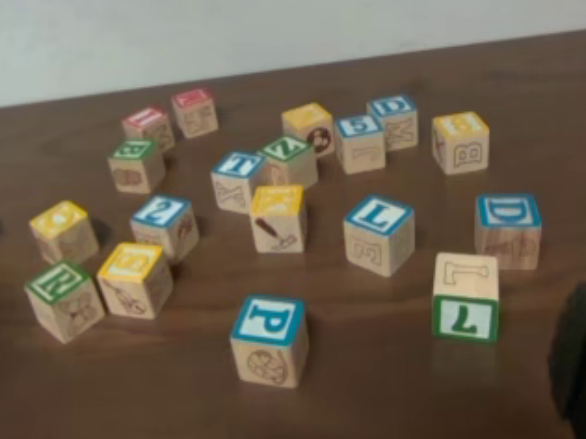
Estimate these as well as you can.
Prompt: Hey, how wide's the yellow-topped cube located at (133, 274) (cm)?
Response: 4.2 centimetres

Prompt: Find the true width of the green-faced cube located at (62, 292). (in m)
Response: 0.038 metres

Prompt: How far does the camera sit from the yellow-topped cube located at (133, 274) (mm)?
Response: 334 millimetres

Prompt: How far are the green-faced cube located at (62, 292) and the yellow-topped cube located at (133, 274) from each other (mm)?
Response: 39 millimetres

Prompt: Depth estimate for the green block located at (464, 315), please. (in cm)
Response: 28.9 centimetres

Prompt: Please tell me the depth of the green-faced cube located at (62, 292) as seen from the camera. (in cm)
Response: 32.9 centimetres

